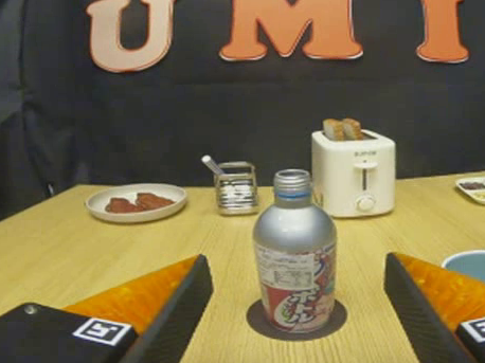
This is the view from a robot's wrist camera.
**To slide the plate located at (125, 192) to the horizontal centre of the photo, which way should it move, left or right?**
Right.

**Suppose a robot must pull the white toaster located at (351, 162), not push it, so it lines up with the image centre. Which side of the white toaster located at (351, 162) should the gripper hold, left or right?**
Left.

**Would the silver bottle located at (294, 225) need a longer hook than the white toaster located at (351, 162) to pull it in to the camera?**
No.

